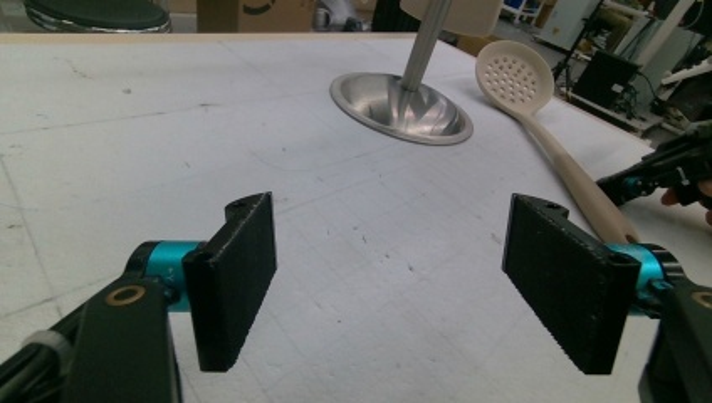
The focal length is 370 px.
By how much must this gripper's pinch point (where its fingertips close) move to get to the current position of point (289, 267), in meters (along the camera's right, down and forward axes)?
(-0.043, 0.026, 0.069)

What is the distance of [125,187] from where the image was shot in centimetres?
19.6

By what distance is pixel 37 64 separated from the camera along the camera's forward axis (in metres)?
0.269

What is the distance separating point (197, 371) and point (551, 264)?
0.403ft

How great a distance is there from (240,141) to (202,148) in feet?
0.090

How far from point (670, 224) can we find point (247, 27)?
1.734 m

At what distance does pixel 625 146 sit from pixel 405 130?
34.4 cm

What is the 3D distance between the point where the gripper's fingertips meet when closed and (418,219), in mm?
131

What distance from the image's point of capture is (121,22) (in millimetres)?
879

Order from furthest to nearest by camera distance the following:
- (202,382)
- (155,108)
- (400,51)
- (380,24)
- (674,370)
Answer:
(380,24)
(400,51)
(155,108)
(202,382)
(674,370)

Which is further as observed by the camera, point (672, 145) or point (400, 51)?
point (400, 51)

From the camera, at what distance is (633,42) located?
107.63 inches

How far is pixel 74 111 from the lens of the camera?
0.237m

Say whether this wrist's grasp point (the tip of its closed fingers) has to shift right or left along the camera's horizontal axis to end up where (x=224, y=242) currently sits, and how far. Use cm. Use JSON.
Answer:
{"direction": "left", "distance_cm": 3.6}

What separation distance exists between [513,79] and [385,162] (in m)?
0.287

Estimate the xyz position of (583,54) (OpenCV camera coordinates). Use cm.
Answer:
(180.1, -116.7, 286.7)

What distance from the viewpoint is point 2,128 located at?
20.8cm

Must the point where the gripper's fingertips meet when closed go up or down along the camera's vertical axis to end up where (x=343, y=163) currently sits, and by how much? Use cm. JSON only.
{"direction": "up", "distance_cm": 3.5}

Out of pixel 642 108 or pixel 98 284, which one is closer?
pixel 98 284

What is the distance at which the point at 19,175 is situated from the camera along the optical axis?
0.184 meters

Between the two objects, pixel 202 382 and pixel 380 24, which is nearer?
pixel 202 382

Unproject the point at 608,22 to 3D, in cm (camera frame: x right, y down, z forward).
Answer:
(200.0, -141.9, 286.3)

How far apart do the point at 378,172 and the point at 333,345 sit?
146 mm

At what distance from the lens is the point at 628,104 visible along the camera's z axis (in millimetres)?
2471

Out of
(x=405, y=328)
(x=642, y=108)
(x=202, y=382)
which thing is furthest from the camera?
(x=642, y=108)

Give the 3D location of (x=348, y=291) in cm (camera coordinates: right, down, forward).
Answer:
(-0.4, 4.4, 18.1)

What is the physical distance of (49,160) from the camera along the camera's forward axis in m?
0.198
